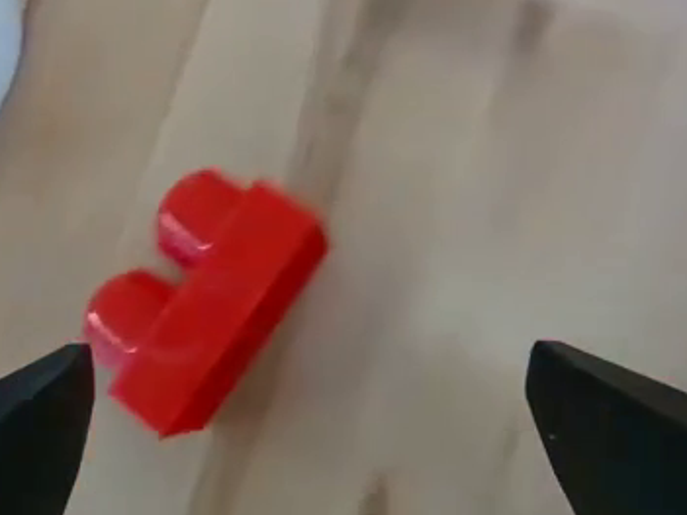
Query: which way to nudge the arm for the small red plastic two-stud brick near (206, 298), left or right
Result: Left.
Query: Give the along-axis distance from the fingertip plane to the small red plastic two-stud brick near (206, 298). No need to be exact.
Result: 39 millimeters.
